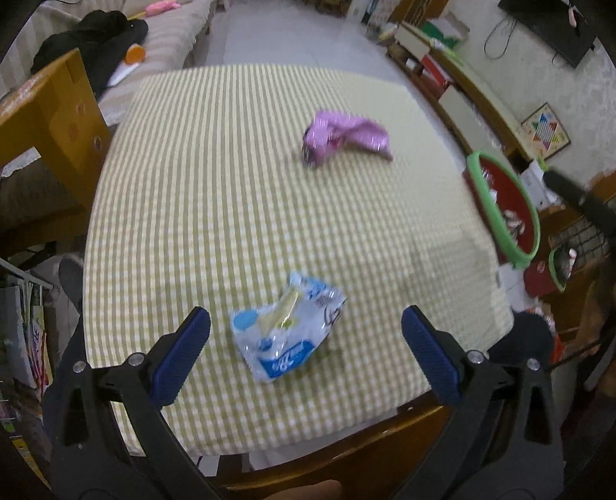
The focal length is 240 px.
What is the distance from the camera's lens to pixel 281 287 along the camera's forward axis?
0.205 m

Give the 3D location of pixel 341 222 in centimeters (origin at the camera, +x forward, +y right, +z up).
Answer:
(24.5, 3.6, 2.0)

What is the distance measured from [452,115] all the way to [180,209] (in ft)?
5.309

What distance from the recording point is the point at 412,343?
93 mm

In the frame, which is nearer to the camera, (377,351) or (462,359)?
(462,359)

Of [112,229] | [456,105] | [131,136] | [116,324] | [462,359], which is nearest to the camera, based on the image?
[462,359]

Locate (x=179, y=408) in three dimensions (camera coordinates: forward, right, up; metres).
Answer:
(0.141, -0.108, -0.142)

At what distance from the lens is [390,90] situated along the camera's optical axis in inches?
15.69

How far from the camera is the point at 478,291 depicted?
255 mm

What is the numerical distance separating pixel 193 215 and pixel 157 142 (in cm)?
12.3

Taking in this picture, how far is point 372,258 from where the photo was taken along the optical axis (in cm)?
23.6

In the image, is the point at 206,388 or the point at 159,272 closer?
the point at 206,388

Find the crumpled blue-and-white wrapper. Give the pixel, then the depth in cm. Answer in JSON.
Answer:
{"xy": [287, 332], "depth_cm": 15.7}

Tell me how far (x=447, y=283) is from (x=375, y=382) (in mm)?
146

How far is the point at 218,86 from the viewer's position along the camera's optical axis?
0.293 metres

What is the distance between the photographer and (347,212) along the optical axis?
251 mm

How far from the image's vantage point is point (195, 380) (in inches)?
6.13

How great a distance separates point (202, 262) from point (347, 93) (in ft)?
1.159
